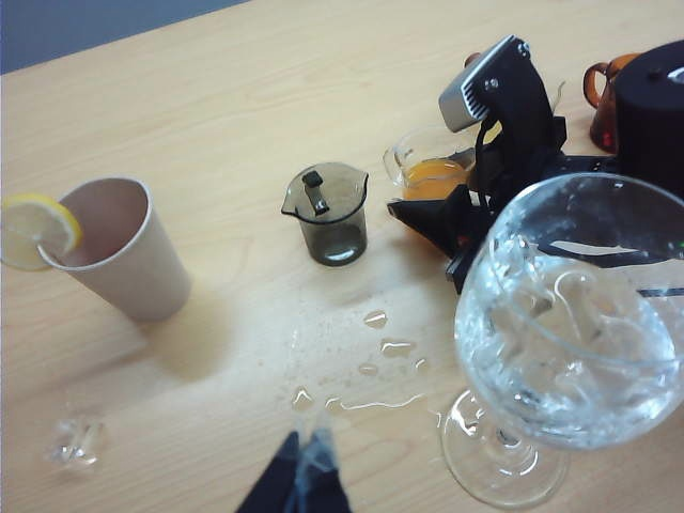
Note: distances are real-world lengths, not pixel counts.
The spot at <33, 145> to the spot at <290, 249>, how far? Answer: About 0.323 m, straight-line.
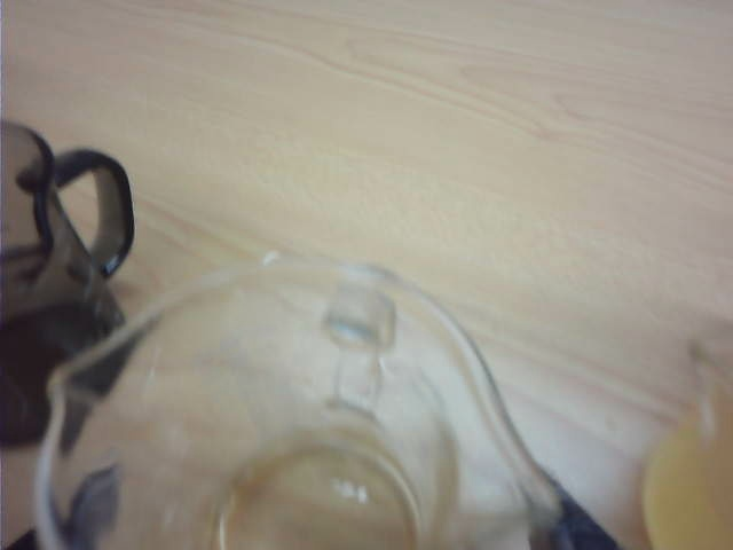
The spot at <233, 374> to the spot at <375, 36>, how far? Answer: About 0.222 m, straight-line.
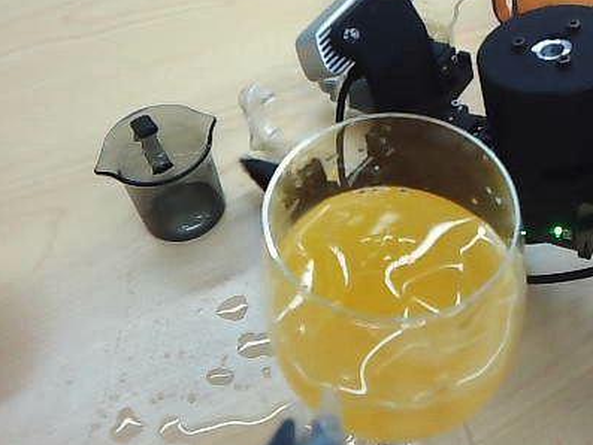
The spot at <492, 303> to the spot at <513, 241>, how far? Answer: About 0.023 m, straight-line.
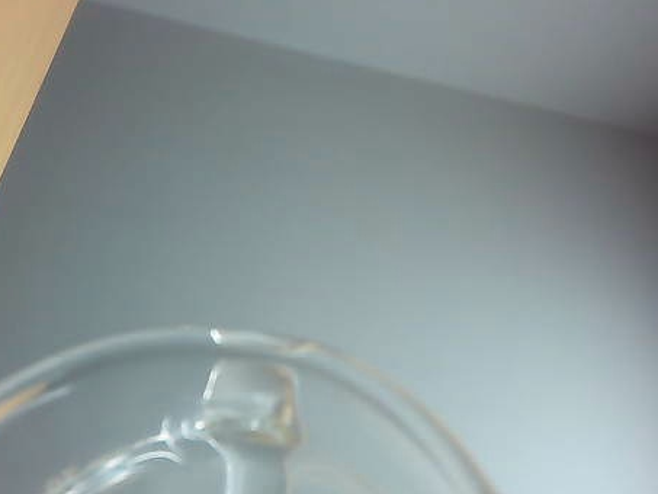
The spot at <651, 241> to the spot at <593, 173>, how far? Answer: About 0.301 m, straight-line.
